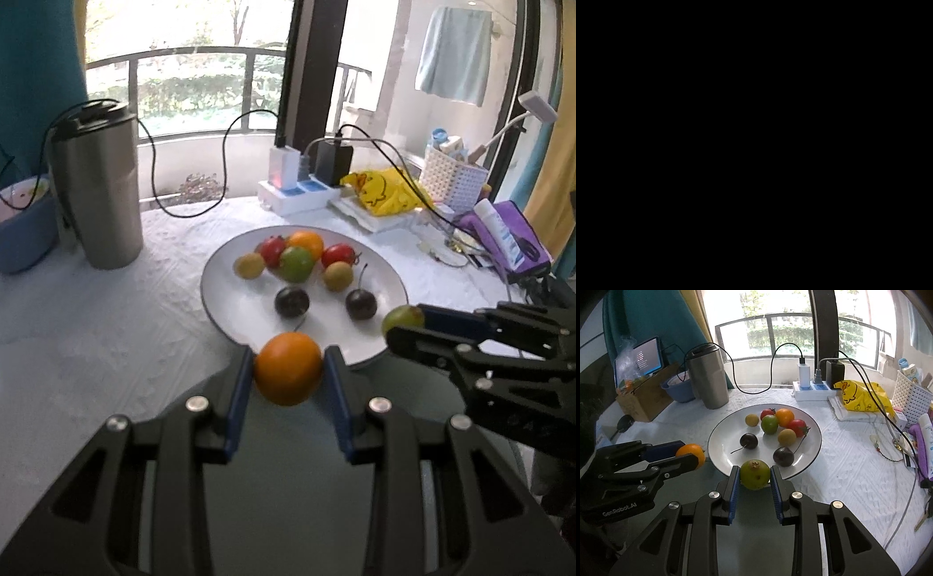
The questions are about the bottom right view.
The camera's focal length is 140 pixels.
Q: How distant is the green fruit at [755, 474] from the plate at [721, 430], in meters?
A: 0.147 metres
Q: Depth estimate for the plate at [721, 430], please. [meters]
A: 0.239 metres
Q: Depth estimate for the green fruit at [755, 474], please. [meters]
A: 0.110 metres
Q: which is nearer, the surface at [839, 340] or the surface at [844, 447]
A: The surface at [844, 447]
